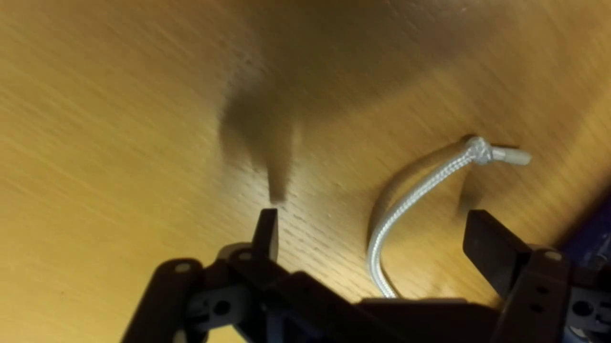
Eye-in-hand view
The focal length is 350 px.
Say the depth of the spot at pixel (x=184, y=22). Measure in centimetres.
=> I'd estimate 13.3 cm.
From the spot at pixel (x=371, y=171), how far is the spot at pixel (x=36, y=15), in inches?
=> Looks like 5.8 in.
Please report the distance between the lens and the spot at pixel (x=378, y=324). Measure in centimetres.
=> Maybe 7.6 cm.
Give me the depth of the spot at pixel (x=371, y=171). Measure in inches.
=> Around 6.5 in.
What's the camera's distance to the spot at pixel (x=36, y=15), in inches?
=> Roughly 5.2 in.
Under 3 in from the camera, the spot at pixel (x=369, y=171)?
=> No.
